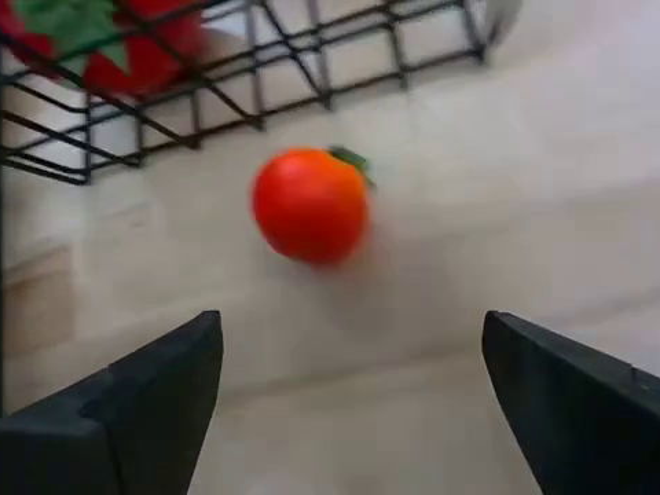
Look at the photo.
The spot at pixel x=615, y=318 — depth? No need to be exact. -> 12 cm
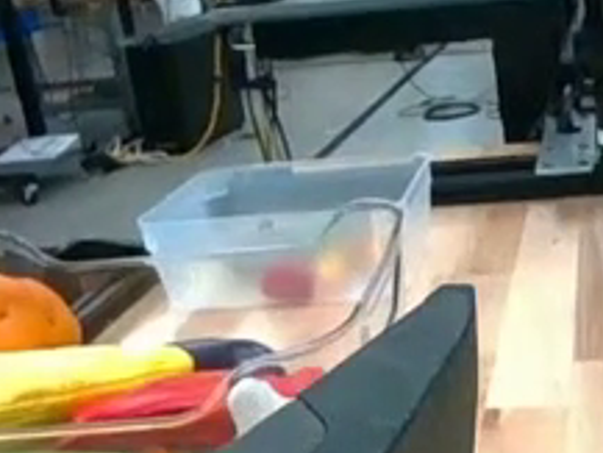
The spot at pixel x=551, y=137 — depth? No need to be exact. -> 83 cm
